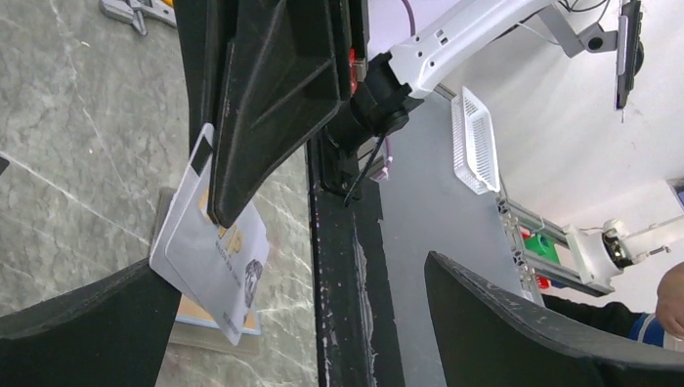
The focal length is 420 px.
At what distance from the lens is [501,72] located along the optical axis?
1.227 meters

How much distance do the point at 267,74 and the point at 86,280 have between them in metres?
0.272

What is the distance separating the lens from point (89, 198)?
0.356 meters

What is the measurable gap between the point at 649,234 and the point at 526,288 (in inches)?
14.87

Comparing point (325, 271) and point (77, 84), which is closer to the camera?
point (77, 84)

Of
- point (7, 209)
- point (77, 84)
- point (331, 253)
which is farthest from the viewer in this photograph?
point (331, 253)

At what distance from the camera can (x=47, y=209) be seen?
1.081 feet

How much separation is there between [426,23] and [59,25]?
0.618m

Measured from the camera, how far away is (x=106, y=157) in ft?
1.260

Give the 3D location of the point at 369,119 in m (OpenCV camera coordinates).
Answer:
(0.036, -0.096, 0.559)

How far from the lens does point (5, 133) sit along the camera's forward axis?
335 mm

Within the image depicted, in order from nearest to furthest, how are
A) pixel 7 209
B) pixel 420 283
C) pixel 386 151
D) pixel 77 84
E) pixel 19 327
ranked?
pixel 19 327
pixel 7 209
pixel 77 84
pixel 420 283
pixel 386 151

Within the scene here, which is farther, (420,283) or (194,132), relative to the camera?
(420,283)

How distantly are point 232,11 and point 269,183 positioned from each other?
0.368 m

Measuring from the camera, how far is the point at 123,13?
46.2 cm

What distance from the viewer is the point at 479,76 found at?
1235mm

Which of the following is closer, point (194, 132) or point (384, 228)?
point (194, 132)

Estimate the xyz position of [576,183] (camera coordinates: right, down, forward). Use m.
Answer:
(1.063, -0.045, 1.968)

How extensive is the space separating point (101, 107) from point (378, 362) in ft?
1.324

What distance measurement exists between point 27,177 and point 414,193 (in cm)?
54.0

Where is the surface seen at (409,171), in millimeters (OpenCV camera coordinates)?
(116, -37, 739)

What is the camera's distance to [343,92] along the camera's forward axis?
19.2cm

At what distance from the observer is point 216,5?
0.468 ft
